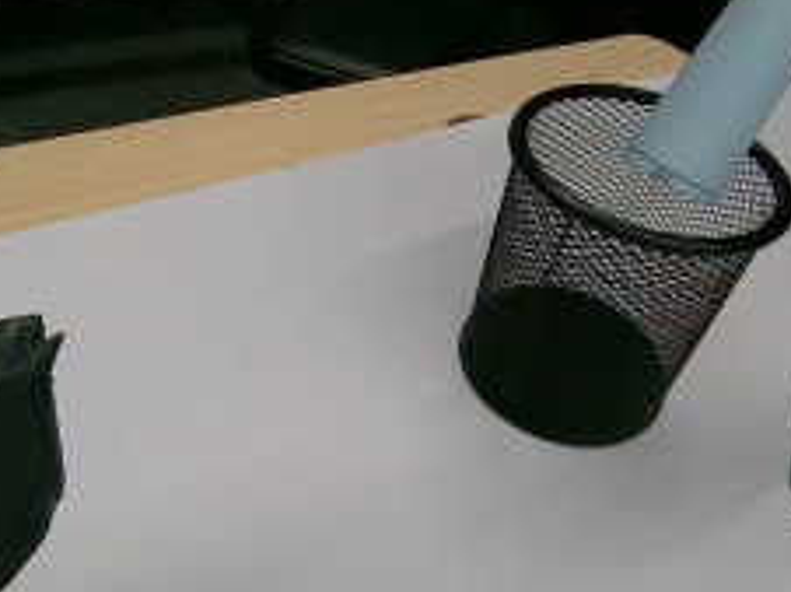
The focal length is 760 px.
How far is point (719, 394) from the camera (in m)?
0.310
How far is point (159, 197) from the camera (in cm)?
35.1
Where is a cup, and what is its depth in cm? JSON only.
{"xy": [617, 257], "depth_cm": 21.9}
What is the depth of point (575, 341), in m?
0.246
